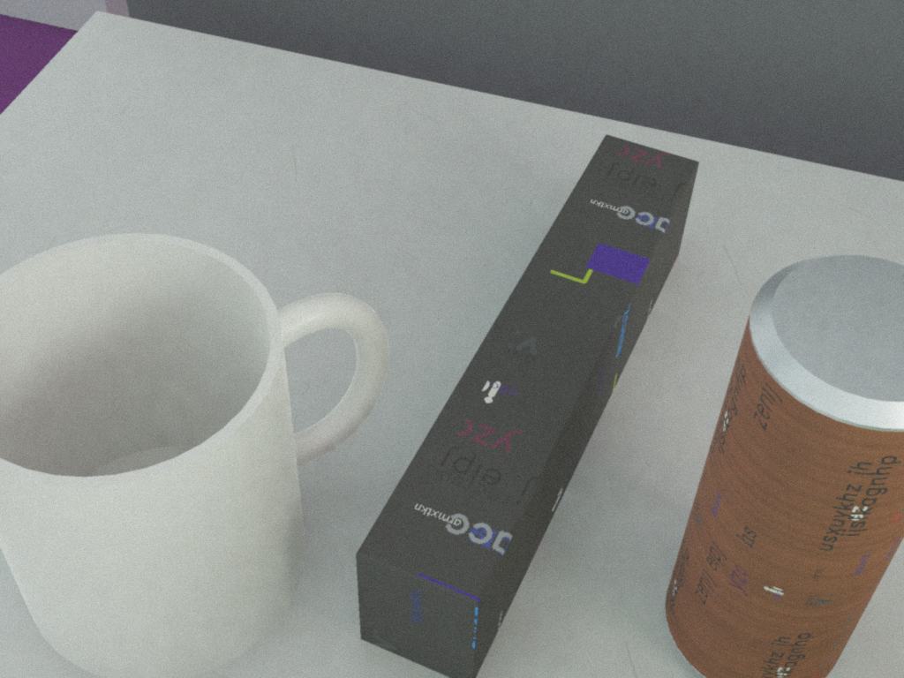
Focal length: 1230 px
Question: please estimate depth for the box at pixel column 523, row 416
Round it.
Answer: 14 inches

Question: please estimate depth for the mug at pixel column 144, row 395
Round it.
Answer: 15 inches

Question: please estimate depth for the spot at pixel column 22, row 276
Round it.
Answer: 13 inches

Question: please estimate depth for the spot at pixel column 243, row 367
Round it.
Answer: 14 inches

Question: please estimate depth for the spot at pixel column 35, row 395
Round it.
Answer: 14 inches

